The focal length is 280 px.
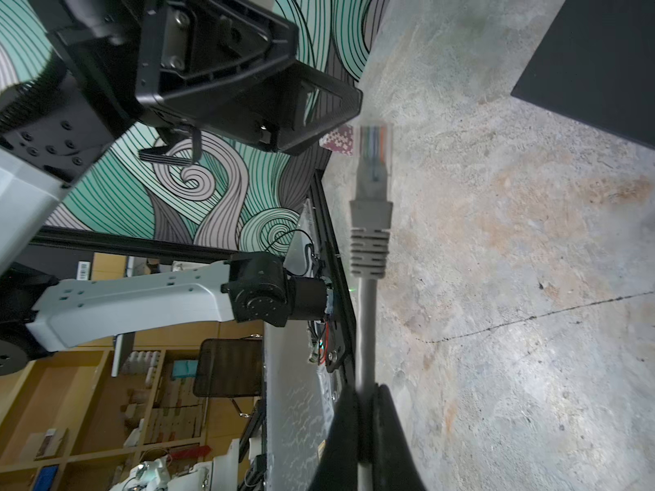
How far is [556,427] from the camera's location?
138 millimetres

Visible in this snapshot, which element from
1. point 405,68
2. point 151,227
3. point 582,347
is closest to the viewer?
point 582,347

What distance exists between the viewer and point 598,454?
0.393ft

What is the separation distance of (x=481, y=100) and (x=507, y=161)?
6.5 cm

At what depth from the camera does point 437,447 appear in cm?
21.5

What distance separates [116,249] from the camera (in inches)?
27.35

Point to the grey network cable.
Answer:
(364, 323)

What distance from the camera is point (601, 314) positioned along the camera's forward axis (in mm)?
125

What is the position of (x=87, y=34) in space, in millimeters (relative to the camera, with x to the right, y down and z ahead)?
(-165, -138, 217)

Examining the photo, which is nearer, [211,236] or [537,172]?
[537,172]

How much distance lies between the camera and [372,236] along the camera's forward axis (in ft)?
0.263

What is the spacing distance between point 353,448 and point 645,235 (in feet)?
0.526

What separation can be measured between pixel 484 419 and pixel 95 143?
13.79 inches

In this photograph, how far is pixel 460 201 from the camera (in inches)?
8.87

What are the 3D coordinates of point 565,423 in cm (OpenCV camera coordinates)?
(12.9, 9.0, 13.4)

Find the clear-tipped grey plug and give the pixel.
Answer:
(372, 170)

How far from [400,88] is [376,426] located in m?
0.370

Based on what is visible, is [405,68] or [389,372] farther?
[405,68]

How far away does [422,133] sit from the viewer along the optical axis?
0.946 feet
